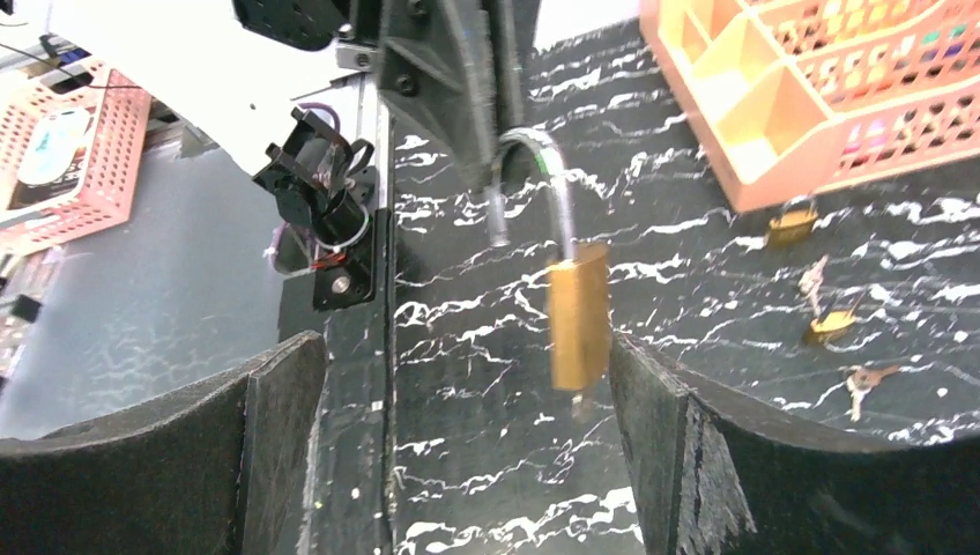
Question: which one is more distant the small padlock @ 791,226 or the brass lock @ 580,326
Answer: The small padlock.

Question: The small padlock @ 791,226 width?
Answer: 3.6 centimeters.

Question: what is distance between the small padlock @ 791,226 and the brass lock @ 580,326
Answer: 34.8 centimeters.

